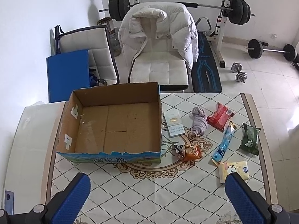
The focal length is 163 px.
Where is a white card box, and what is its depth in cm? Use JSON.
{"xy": [174, 124], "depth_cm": 59.6}
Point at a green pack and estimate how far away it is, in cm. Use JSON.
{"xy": [249, 139], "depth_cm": 52.7}
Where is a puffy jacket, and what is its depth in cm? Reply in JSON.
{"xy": [159, 33], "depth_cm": 111.8}
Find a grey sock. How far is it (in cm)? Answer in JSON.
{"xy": [199, 121], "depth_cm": 56.7}
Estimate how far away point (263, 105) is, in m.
1.50
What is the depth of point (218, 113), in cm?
58.9
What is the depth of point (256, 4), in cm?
141.3
